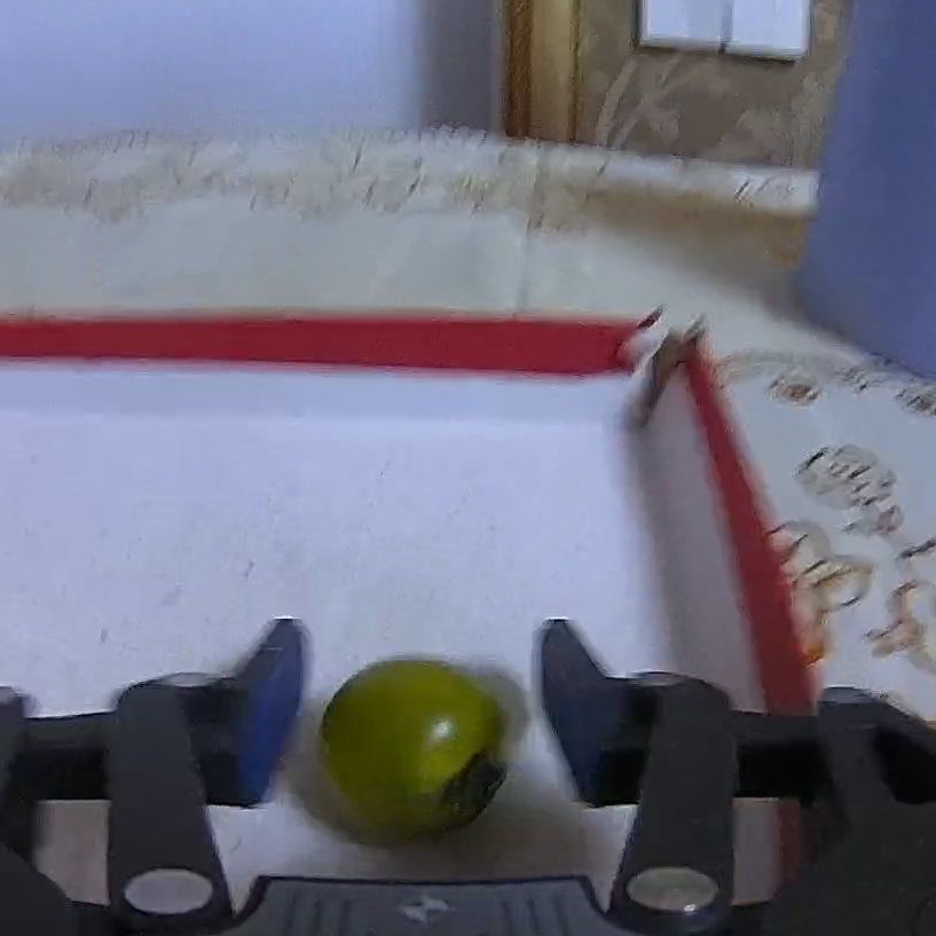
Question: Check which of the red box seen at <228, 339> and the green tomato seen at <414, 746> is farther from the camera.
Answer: The red box

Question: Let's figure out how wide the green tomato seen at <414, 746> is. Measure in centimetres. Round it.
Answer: 3 cm

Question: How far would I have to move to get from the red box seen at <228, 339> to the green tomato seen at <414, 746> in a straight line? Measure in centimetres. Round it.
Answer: 16 cm

